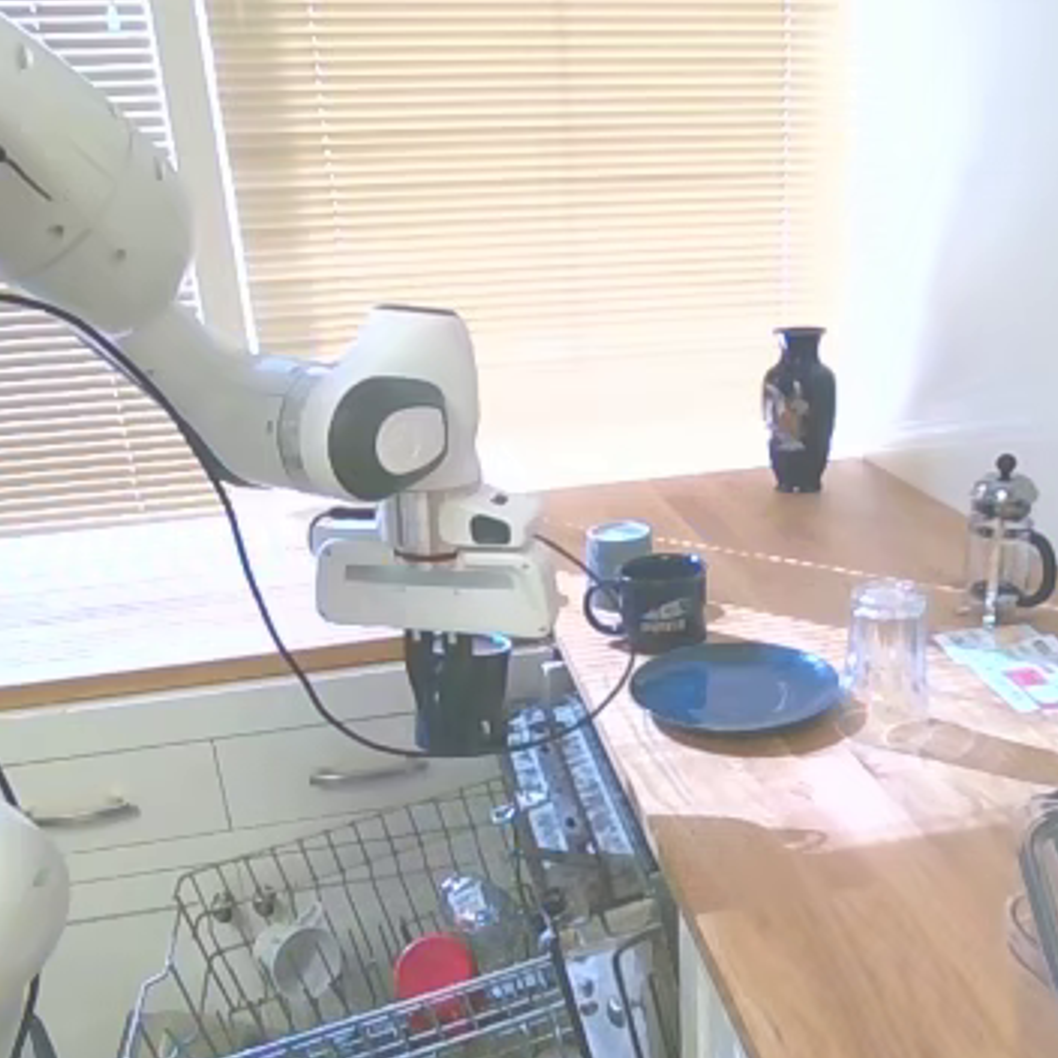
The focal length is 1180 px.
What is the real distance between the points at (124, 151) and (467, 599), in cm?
42.4
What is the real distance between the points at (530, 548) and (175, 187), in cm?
37.4
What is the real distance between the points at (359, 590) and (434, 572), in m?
0.07
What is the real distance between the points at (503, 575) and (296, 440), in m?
0.20
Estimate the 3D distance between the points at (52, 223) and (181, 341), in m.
0.21
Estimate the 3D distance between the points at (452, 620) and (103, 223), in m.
0.42
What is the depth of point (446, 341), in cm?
85.6
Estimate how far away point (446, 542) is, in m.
0.90
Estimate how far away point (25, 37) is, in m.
0.56
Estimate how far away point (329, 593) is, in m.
0.97
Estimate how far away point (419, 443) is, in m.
0.83
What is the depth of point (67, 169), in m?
0.57
